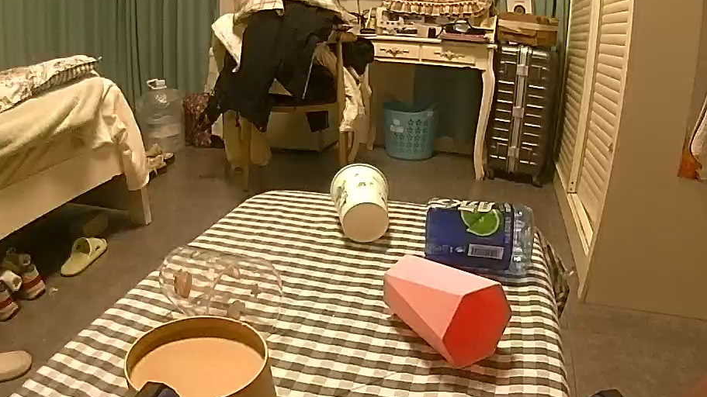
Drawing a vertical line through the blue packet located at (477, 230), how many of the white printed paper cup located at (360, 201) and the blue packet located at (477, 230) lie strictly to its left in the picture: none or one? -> one
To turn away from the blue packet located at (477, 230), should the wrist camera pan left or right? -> left
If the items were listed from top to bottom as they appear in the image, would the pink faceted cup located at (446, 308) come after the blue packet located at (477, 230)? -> yes
